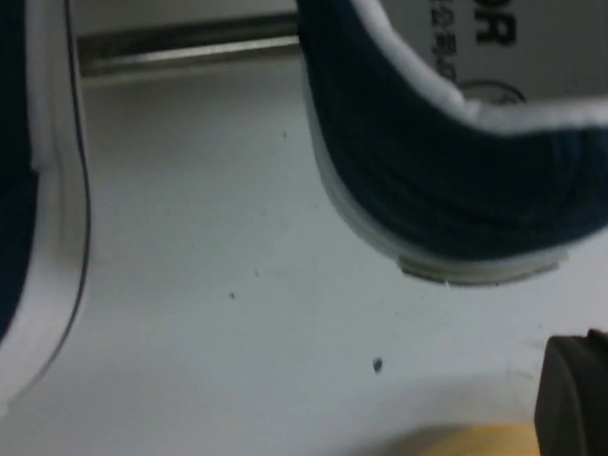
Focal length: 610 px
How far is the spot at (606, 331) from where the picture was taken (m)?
Roughly 0.206m from the viewpoint.
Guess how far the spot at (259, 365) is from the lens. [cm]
The depth is 21.1cm.
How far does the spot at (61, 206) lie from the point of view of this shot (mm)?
The depth is 122mm.
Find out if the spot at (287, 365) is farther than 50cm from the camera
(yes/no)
no
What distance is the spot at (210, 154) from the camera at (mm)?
222mm.
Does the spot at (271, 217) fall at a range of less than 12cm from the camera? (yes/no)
no
